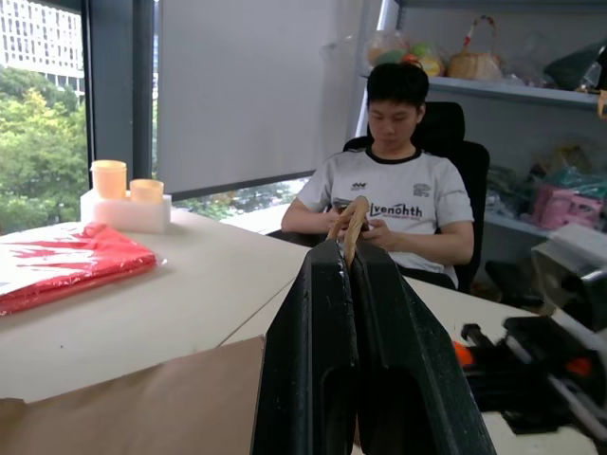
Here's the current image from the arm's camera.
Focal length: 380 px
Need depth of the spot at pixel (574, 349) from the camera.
Roughly 19.5cm

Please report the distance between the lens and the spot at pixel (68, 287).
Roughly 46.8cm

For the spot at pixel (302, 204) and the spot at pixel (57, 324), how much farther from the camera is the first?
Roughly 82.0cm

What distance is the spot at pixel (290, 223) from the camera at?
Roughly 118.0cm

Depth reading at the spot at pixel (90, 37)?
Roughly 104.5cm

